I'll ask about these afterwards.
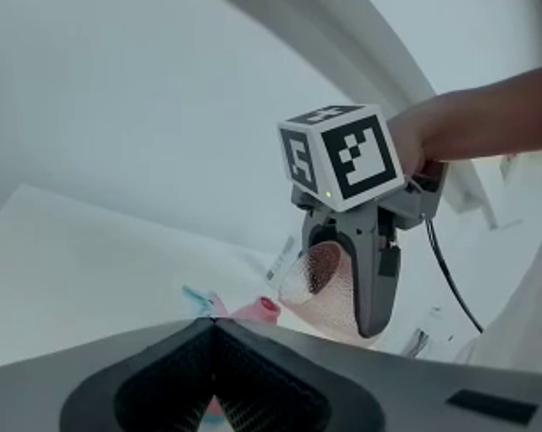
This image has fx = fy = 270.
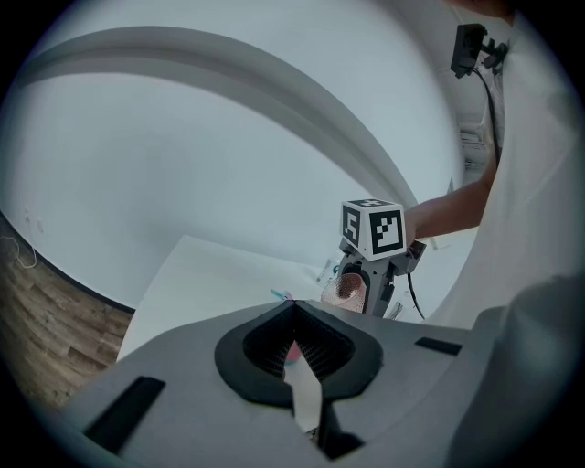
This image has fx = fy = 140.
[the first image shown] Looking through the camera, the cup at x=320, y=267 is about 29 centimeters away.
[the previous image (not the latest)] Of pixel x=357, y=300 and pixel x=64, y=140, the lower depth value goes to pixel x=357, y=300.
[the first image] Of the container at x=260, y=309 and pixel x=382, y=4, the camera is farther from pixel x=382, y=4.
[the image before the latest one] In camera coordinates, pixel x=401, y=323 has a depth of 191 centimeters.
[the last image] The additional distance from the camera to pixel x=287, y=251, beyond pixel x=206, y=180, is 25 centimeters.
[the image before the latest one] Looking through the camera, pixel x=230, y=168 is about 70 centimeters away.
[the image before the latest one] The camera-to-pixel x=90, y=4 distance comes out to 37 centimeters.
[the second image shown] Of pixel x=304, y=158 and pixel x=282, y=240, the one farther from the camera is pixel x=282, y=240.
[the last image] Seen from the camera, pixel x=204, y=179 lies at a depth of 48 centimeters.
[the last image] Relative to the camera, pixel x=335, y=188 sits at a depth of 71 centimeters.
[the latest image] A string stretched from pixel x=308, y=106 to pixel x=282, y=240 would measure 67 centimeters.
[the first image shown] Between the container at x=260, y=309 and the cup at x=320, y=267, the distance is 8 centimeters.
